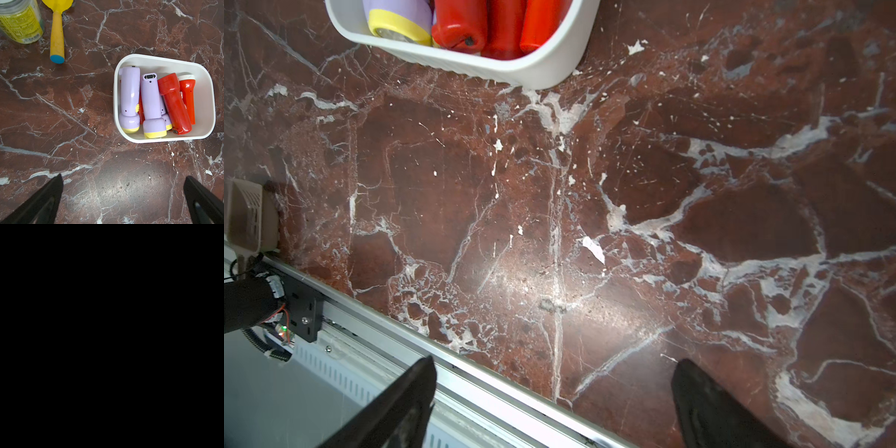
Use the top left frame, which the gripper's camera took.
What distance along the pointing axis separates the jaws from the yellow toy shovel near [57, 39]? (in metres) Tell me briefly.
Around 0.213 meters forward.
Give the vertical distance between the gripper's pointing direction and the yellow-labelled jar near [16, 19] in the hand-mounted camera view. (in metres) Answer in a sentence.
You need 0.120 meters up.
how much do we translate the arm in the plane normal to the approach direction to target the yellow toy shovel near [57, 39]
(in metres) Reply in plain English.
Needs 0.128 meters to the left and 0.095 meters up to point at the yellow toy shovel near [57, 39].
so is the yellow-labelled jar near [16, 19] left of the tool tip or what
Yep
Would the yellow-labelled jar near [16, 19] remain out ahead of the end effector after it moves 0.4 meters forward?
Nope
